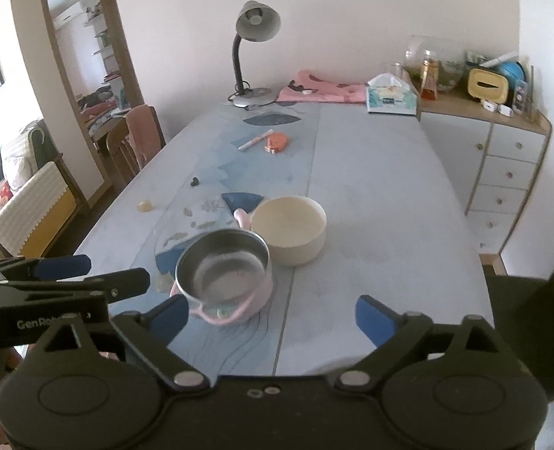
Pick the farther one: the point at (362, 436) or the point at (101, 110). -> the point at (101, 110)
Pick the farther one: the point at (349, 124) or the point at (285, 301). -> the point at (349, 124)
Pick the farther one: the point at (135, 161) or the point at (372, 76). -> the point at (135, 161)
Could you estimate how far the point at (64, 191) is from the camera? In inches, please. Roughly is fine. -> 65 inches
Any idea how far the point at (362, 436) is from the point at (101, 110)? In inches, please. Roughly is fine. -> 167 inches
